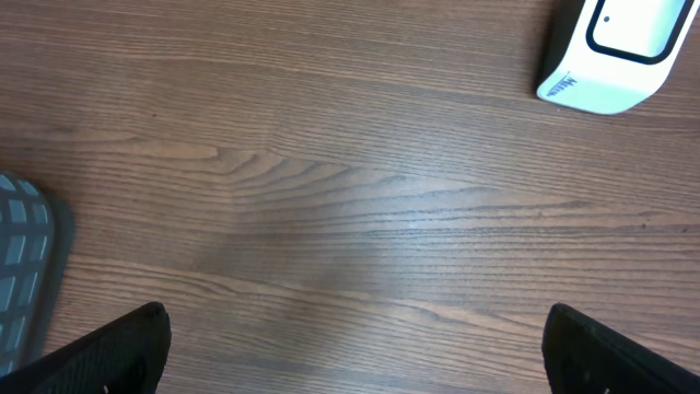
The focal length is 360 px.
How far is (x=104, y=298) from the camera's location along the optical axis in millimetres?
340

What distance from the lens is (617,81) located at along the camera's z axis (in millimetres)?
303

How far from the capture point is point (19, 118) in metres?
0.354

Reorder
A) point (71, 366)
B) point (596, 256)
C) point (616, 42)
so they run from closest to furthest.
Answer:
point (71, 366) → point (616, 42) → point (596, 256)

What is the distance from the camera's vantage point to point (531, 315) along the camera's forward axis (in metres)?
0.343

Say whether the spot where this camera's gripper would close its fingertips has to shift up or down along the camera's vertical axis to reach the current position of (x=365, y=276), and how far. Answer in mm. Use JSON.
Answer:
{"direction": "down", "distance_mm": 41}

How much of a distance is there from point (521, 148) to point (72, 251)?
1.494ft

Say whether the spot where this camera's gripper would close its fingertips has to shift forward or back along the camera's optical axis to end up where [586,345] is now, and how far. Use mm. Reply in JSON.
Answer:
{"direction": "back", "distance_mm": 23}

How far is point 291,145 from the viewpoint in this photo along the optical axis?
35.5 centimetres

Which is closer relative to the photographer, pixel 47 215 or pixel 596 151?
pixel 47 215

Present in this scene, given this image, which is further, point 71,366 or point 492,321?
point 492,321

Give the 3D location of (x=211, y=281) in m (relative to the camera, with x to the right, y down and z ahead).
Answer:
(-0.136, 0.080, 0.342)

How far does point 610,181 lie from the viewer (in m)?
0.355

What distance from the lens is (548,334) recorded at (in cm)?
8.9

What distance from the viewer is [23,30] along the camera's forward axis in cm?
36.2

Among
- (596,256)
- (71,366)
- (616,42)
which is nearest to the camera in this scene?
(71,366)

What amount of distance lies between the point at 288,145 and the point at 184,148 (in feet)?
0.341

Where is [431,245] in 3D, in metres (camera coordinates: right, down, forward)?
(0.077, 0.046, 0.347)

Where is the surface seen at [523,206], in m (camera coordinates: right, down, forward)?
(0.170, 0.008, 0.352)

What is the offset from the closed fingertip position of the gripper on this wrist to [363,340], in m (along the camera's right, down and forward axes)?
(0.012, 0.102, 0.244)

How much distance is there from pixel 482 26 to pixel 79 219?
1.482ft

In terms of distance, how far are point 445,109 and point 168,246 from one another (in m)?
0.306

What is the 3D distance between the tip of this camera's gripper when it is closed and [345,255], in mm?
251

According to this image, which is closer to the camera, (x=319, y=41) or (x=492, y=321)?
(x=492, y=321)

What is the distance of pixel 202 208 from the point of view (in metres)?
0.348

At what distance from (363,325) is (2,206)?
30.2 cm

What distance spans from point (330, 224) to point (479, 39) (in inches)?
9.63
